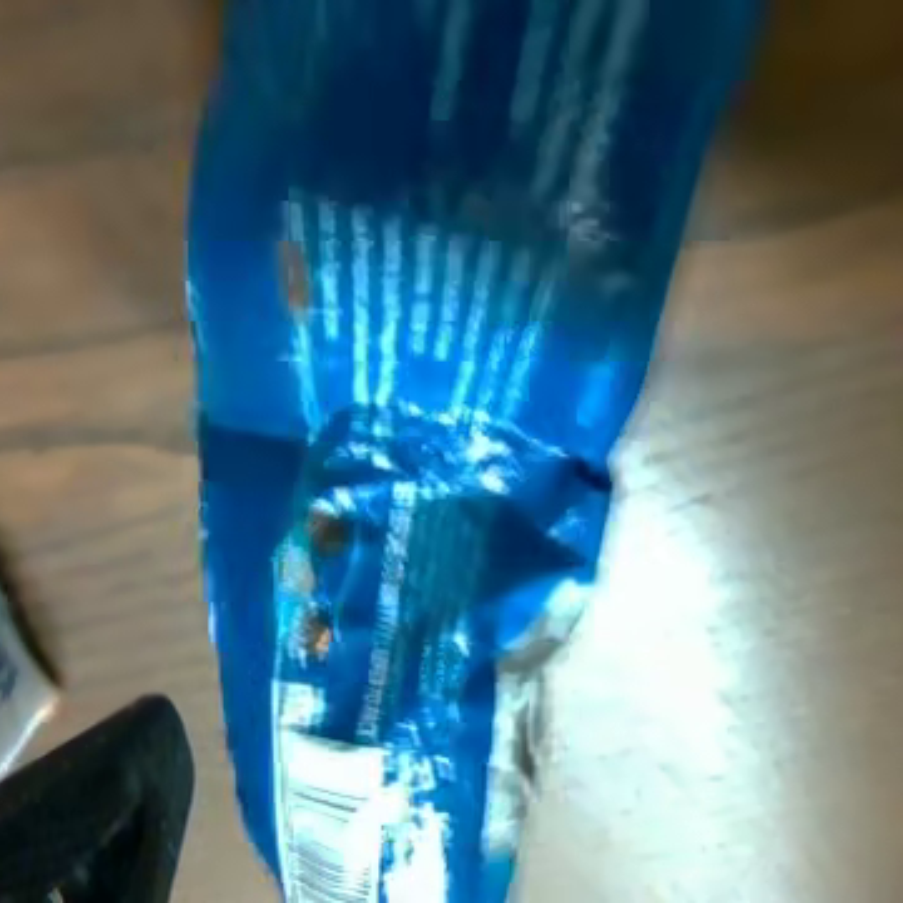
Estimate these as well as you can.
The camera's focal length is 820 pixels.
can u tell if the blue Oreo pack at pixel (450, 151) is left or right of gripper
My answer: left.
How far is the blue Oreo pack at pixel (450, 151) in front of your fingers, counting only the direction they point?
Looks like 20 mm.
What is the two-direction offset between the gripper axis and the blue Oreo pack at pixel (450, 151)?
Move 12 mm to the left and 64 mm up.
